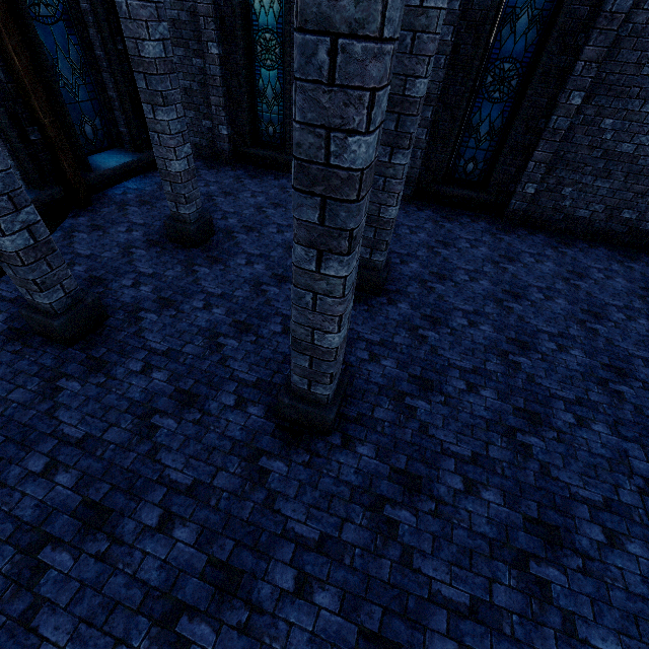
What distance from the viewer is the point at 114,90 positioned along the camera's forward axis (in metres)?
8.08

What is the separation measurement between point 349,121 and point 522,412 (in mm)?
4523

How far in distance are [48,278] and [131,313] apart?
50.7 inches

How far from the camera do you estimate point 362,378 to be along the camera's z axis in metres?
4.80

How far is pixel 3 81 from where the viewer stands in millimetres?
6102

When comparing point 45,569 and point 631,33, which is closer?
point 45,569

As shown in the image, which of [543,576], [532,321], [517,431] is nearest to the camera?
[543,576]

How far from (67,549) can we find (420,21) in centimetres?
663

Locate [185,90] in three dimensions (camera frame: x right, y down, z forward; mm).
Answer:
(-4189, -7023, 9750)

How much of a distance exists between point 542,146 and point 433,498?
333 inches

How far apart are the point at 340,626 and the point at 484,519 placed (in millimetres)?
1830

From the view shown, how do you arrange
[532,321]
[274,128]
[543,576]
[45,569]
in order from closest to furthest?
1. [45,569]
2. [543,576]
3. [532,321]
4. [274,128]

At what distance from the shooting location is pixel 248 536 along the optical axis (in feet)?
10.7

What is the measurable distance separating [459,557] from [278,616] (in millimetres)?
1838

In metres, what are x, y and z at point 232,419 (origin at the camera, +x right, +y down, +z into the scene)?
(-1.18, 1.22, 4.18)

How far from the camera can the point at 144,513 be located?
3346mm

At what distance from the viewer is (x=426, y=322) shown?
5809 mm

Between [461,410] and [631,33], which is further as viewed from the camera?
[631,33]

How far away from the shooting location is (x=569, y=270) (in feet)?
24.7

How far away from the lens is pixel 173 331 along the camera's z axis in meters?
5.20

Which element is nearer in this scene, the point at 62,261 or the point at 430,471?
the point at 430,471

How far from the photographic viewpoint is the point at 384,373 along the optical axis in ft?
16.1

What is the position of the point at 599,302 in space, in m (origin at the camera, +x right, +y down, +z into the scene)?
(5.66, -0.45, 6.67)
